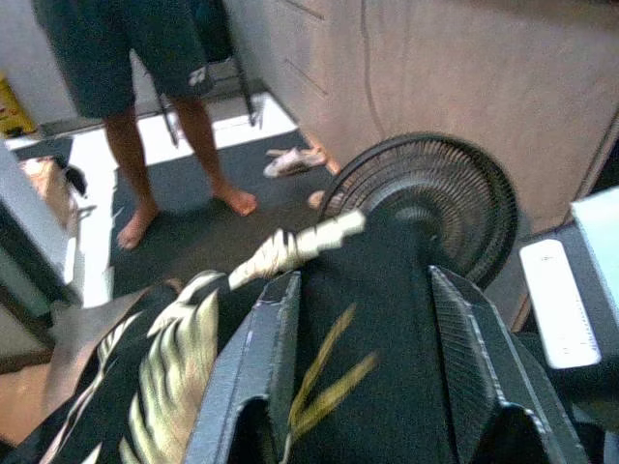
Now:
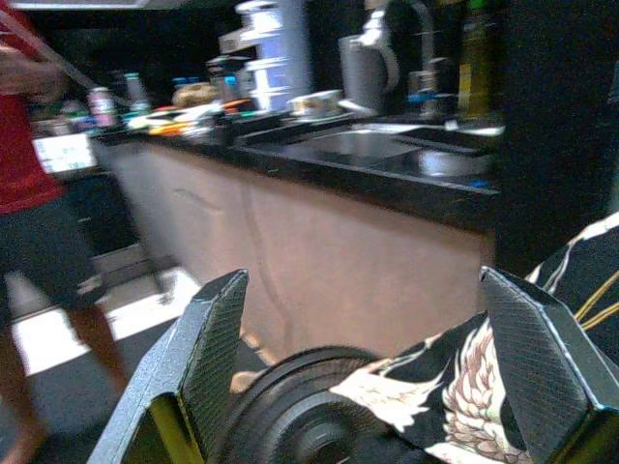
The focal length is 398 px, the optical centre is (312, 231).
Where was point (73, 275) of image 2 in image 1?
[188, 68]
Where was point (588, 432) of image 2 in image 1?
on the gripper
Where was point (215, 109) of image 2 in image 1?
out of view
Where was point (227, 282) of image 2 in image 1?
on the gripper
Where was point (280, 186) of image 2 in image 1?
out of view
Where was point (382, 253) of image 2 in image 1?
[515, 51]
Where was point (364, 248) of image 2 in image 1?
[493, 48]
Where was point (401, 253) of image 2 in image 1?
[540, 49]
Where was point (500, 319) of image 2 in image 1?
on the gripper
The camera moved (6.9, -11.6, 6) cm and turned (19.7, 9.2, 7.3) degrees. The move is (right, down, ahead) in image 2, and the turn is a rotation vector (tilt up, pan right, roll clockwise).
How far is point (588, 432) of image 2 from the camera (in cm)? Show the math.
Match in image 1: it moves with the camera, so can't triangulate
Depth by eye ≈ 6.8 cm
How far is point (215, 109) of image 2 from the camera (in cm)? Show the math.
Match in image 1: out of view, so can't triangulate
Depth by eye ≈ 126.5 cm
